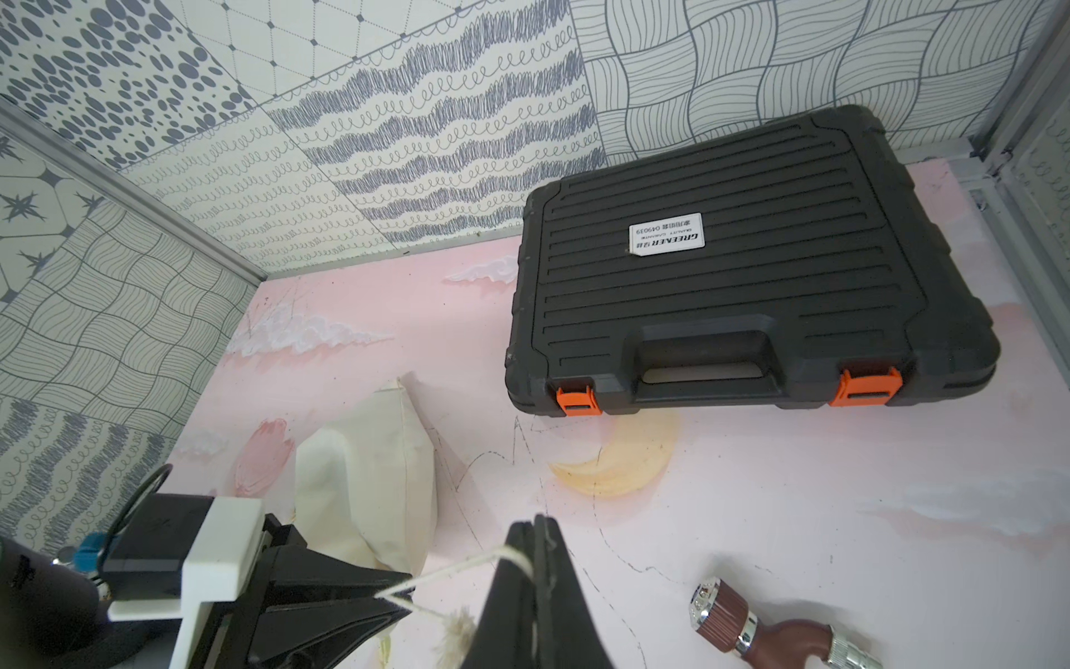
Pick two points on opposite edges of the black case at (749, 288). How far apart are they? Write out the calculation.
True span ≈ 27.0 cm
Edges: (745, 132), (753, 404)
Span in pixels = √((753 − 745)² + (404 − 132)²) = 272 px
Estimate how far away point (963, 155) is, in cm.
39.6
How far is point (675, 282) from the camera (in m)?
0.350
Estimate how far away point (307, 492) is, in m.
0.417
